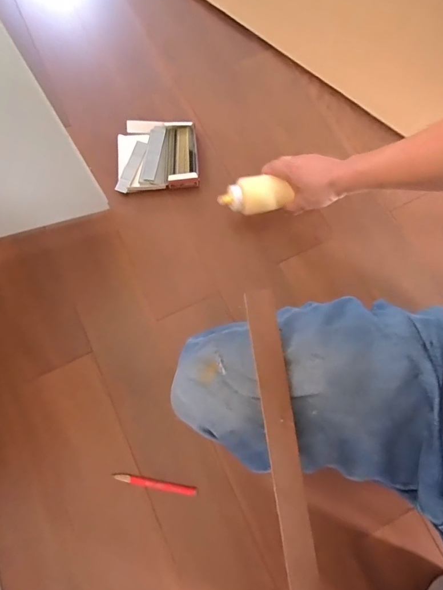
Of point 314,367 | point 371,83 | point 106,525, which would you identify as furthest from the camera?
point 371,83

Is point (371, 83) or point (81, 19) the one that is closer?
point (81, 19)

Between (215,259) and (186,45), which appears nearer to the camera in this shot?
(215,259)

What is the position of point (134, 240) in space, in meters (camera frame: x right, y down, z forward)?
(-0.161, -0.101, 0.679)

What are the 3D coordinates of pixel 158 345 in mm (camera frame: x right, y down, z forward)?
(-112, 90, 652)

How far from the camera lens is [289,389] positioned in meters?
0.419

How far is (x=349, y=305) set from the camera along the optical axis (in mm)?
462

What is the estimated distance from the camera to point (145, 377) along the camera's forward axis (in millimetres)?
633

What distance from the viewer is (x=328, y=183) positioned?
563 mm

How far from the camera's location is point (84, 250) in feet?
2.229

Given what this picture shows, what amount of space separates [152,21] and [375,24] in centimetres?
56.3

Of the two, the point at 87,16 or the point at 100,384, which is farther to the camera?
the point at 87,16

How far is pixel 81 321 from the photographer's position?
650 millimetres

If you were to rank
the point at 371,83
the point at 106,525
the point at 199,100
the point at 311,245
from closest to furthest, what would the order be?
the point at 106,525
the point at 311,245
the point at 199,100
the point at 371,83

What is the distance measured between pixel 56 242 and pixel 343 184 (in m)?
0.517

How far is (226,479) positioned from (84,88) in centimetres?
81.9

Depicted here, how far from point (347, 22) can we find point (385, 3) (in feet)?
0.302

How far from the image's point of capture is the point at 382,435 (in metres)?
0.406

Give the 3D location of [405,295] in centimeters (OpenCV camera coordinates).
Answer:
(33.8, 0.1, 67.1)

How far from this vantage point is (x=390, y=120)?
1051mm

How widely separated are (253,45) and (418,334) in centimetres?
74.3

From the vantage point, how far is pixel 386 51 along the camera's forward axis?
3.129 ft
